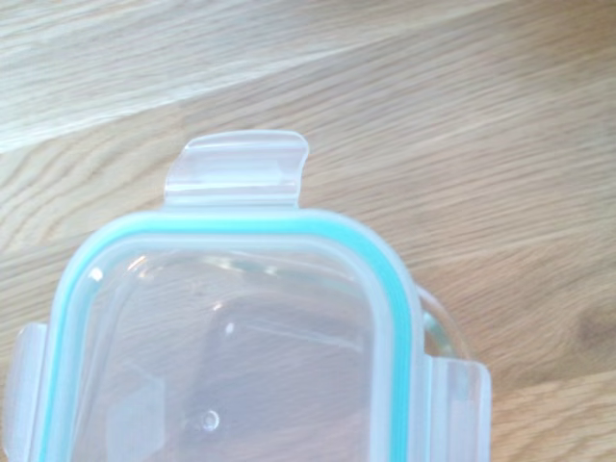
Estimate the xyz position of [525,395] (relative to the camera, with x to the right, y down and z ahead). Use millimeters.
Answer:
(78, 60, 217)

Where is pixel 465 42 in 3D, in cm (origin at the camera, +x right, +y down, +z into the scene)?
(6.3, -8.1, 24.4)

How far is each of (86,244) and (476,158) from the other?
17.7 centimetres

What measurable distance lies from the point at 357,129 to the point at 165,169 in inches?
3.55

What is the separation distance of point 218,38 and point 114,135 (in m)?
0.067

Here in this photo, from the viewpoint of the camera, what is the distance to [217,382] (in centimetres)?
24.1

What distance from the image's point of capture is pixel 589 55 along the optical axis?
23.2cm

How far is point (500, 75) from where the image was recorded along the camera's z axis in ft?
0.783

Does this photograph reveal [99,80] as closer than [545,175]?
No

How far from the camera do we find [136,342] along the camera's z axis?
0.251 meters

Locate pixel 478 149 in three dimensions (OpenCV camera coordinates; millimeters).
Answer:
(66, -35, 235)

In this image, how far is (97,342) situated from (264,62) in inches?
5.70

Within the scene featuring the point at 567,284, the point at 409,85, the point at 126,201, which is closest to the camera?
the point at 567,284

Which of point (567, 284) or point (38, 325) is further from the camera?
point (38, 325)

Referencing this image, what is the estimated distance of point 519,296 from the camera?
22.2 cm

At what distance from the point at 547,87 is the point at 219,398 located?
0.603 ft

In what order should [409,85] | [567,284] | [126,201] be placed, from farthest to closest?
[126,201] → [409,85] → [567,284]

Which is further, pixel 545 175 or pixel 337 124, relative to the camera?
pixel 337 124

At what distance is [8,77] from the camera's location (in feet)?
0.964

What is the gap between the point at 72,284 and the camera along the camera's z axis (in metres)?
0.259

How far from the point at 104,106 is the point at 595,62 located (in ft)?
0.713

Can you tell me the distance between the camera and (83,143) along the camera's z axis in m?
0.277

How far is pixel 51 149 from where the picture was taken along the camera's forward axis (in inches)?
11.06
